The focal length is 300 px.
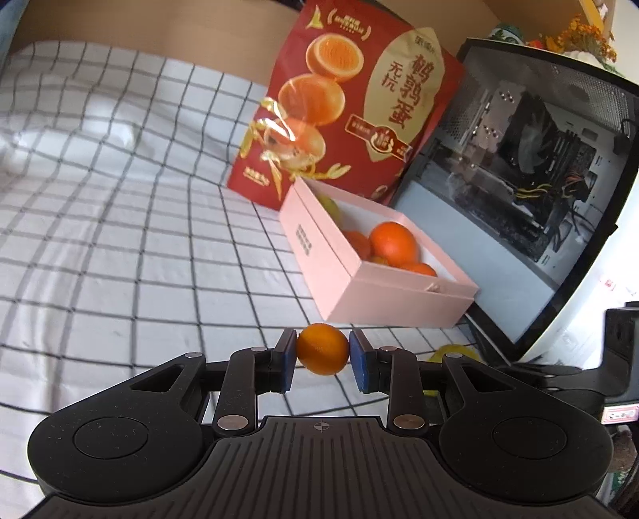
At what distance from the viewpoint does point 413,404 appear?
68mm

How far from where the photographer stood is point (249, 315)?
0.229m

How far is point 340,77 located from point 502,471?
0.418 meters

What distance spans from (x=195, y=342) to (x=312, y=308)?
118 millimetres

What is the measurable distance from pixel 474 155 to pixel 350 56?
258 mm

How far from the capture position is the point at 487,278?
13.83 inches

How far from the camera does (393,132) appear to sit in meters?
0.394

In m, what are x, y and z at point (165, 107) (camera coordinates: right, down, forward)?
(-0.229, -0.232, 0.356)

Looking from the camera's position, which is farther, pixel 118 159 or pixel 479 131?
pixel 479 131

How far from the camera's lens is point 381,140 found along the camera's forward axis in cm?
39.7

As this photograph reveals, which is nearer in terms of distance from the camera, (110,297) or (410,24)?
(110,297)

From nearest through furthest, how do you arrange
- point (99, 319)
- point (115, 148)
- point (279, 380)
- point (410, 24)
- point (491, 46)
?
point (279, 380) < point (99, 319) < point (115, 148) < point (491, 46) < point (410, 24)

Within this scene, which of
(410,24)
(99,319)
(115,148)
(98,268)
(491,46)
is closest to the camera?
(99,319)

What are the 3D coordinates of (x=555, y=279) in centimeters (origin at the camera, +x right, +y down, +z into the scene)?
(30.5, 2.0, 29.7)

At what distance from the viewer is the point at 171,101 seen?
13.99 inches

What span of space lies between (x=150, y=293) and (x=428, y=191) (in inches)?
16.71

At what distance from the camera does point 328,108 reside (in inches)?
14.19

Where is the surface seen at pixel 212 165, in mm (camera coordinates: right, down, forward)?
(-155, -143, 398)

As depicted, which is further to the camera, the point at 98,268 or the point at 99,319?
the point at 98,268

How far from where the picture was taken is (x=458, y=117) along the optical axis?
44.5cm

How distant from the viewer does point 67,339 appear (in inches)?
5.05

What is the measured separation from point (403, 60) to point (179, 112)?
33.7 cm

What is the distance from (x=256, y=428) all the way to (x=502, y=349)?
13.74 inches
